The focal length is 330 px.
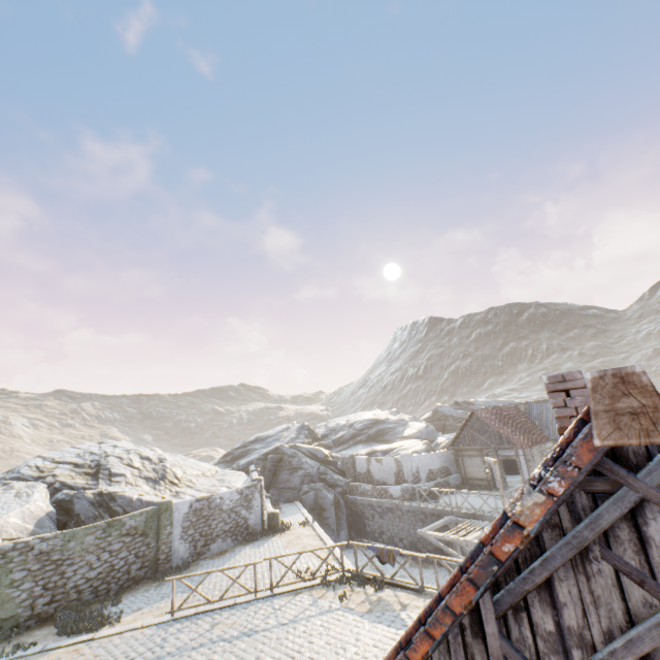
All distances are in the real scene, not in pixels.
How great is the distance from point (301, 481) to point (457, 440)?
45.1 feet

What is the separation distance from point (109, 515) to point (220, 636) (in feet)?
34.0

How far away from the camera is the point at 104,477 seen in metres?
21.4

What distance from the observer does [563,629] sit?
1969mm

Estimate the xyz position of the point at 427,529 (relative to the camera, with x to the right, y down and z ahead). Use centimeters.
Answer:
(549, 1123, 1858)

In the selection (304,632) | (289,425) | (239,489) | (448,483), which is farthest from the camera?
(289,425)

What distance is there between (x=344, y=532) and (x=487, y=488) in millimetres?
11540

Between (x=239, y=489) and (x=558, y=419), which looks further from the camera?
(x=239, y=489)

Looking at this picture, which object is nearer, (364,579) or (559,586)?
(559,586)

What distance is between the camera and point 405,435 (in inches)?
1535

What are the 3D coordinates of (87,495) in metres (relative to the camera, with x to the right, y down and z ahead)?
(-12.76, 8.70, 17.34)

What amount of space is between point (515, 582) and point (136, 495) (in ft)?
70.9

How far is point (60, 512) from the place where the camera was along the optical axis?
17.1 meters

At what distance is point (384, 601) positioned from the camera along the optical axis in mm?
11289

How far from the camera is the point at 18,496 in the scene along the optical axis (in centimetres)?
1584

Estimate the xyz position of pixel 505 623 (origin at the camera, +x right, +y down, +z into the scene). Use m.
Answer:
(1.15, 1.92, 2.16)

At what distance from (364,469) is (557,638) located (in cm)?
2865

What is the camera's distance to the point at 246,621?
11.0m

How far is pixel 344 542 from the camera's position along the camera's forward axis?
1380 centimetres

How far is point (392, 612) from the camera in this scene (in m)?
10.6

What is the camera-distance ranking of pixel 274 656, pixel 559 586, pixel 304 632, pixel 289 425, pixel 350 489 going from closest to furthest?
pixel 559 586
pixel 274 656
pixel 304 632
pixel 350 489
pixel 289 425

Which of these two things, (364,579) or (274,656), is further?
(364,579)

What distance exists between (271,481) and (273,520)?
10.4 metres
